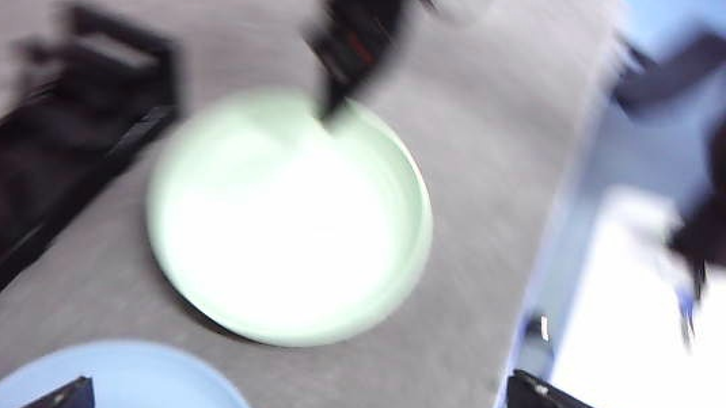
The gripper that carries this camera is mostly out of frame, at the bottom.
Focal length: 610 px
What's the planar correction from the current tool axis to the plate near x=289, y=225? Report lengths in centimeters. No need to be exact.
Left by 1 cm; down by 7 cm
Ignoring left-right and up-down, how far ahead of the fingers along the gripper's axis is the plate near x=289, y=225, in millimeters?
About 370 mm
